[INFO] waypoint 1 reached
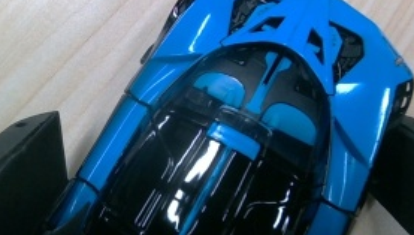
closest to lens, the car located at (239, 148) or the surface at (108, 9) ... car located at (239, 148)
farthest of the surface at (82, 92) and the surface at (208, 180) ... surface at (82, 92)
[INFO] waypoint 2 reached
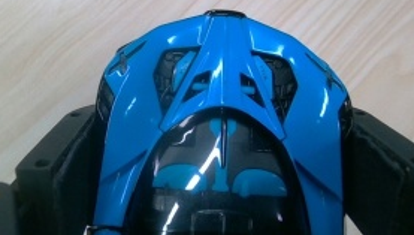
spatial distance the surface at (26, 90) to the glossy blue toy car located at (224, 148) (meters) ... 0.14
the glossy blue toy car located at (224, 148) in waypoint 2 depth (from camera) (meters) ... 0.08
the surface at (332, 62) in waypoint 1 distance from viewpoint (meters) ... 0.08
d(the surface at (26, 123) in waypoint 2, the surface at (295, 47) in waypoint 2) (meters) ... 0.15
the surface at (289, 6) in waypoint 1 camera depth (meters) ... 0.08
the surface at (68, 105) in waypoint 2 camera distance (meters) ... 0.17
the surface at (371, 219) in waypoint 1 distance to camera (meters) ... 0.10
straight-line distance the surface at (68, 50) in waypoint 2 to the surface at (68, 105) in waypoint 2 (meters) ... 0.03
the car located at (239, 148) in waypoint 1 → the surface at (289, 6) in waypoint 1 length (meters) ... 0.04
